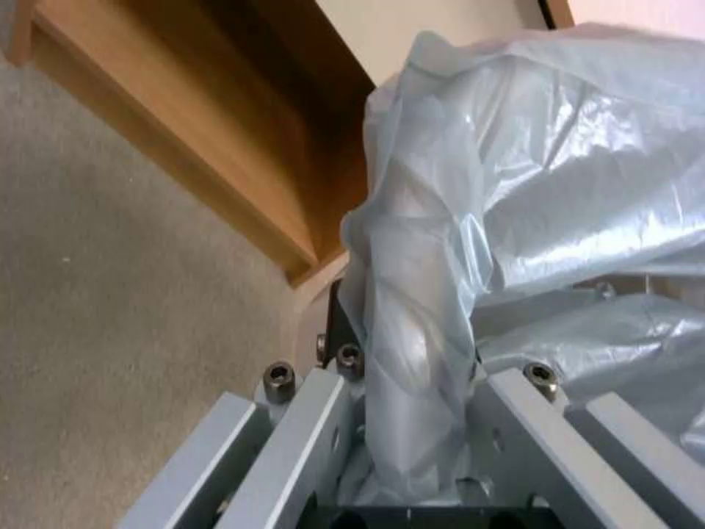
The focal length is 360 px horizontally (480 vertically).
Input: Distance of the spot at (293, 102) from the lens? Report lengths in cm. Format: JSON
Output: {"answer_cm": 60.1}
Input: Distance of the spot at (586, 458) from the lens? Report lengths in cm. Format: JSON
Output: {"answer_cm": 6.7}
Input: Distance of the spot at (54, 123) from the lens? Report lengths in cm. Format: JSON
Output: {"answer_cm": 37.5}
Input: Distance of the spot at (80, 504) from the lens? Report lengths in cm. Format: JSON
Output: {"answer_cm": 30.6}
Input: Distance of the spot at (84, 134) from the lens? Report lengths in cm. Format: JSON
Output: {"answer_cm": 39.3}
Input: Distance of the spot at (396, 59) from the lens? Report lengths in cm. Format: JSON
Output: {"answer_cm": 33.2}
